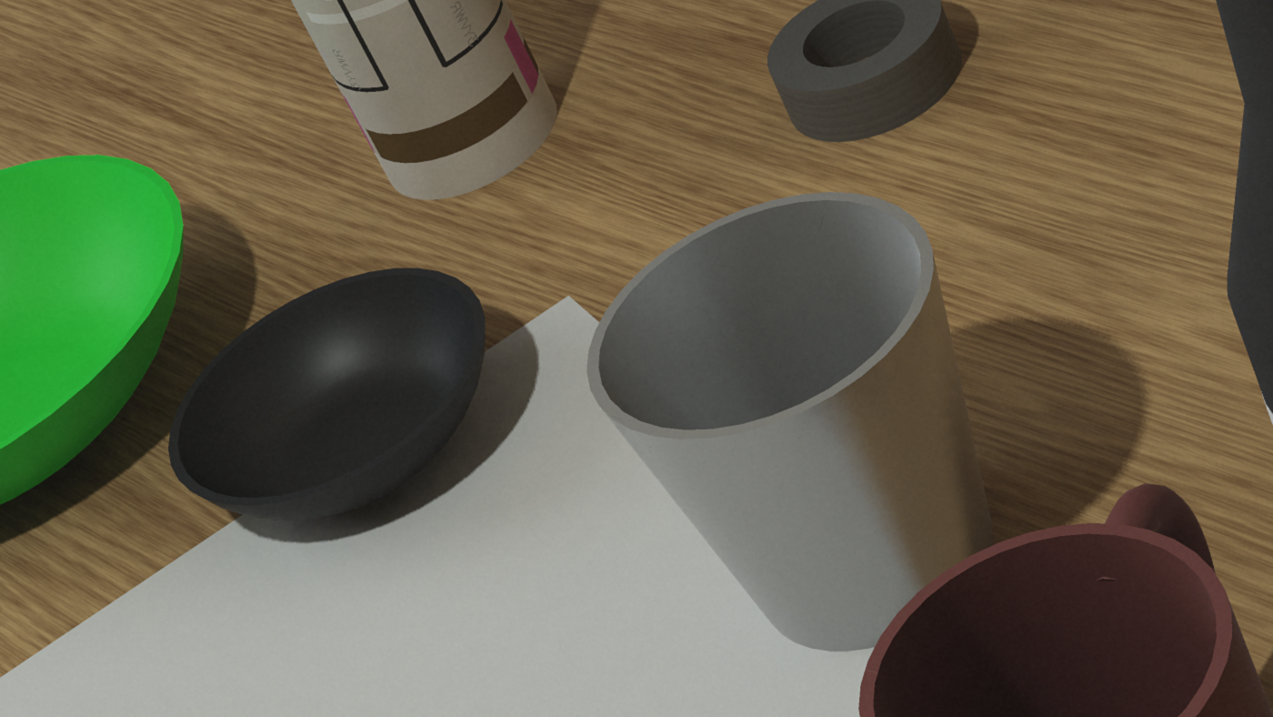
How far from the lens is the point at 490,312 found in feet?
3.049

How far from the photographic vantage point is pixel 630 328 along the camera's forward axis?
757 millimetres

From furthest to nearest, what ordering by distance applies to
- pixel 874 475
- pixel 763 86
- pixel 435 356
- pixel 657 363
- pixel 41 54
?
1. pixel 41 54
2. pixel 763 86
3. pixel 435 356
4. pixel 657 363
5. pixel 874 475

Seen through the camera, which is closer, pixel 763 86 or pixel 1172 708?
pixel 1172 708

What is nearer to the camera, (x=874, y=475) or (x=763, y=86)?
(x=874, y=475)

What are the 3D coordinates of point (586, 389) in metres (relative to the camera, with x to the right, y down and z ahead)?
(-0.014, 0.009, 0.880)

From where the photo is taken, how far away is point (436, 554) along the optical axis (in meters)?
0.849

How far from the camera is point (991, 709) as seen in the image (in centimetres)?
65.0

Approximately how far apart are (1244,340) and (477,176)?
438mm

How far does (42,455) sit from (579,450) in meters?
0.164

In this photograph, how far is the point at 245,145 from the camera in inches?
41.94

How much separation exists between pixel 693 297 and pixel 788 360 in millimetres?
31

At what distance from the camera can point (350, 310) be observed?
3.023 feet

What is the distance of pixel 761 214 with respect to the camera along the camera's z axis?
762mm

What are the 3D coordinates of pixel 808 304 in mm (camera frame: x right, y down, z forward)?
(42, -13, 773)

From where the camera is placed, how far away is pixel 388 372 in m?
0.915

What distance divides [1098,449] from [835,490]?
0.094 m
